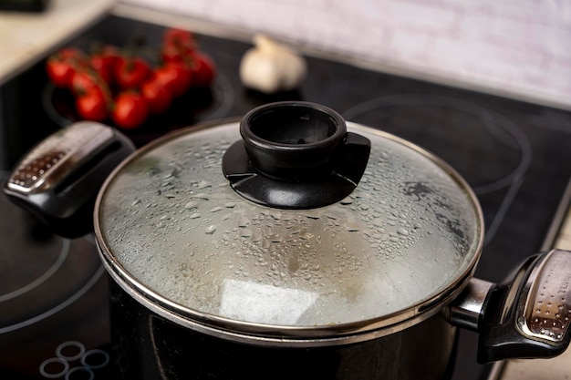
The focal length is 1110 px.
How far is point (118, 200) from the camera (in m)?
0.601
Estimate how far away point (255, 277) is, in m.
0.550
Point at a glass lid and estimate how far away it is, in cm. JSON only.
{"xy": [282, 242], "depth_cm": 56.1}
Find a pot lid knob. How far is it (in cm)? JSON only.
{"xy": [295, 157], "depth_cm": 56.0}
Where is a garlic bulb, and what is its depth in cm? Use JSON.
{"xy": [271, 66], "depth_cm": 89.7}
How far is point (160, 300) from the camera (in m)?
0.543
